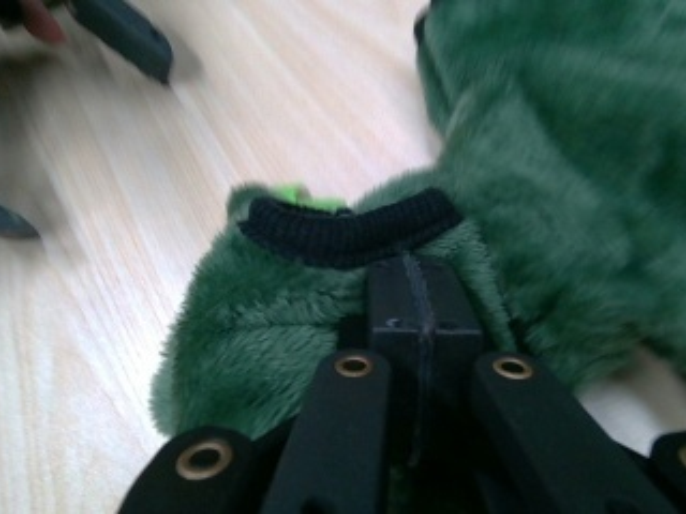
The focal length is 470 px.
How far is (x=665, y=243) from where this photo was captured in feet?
0.32

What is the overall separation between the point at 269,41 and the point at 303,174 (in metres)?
0.08

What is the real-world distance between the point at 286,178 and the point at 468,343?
0.360 feet

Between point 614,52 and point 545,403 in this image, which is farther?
point 614,52

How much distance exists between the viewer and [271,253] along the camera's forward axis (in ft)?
0.34

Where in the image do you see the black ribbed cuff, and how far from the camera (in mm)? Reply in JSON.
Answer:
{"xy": [352, 230], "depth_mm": 101}

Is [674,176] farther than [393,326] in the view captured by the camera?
Yes

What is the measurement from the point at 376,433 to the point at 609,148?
0.232ft

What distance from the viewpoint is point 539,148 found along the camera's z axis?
0.09 metres

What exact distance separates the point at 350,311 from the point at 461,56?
0.08 m

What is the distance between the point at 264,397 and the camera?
0.300 feet

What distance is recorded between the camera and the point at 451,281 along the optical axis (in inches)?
3.43

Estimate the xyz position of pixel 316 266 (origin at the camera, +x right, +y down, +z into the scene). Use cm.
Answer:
(-0.6, 0.2, 10.1)

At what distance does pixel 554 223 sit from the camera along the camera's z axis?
86mm

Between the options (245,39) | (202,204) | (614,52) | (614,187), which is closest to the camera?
(614,187)

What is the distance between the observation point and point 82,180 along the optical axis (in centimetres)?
18.6

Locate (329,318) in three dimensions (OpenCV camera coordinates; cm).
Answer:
(-0.3, 1.3, 9.6)

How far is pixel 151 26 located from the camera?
0.18m
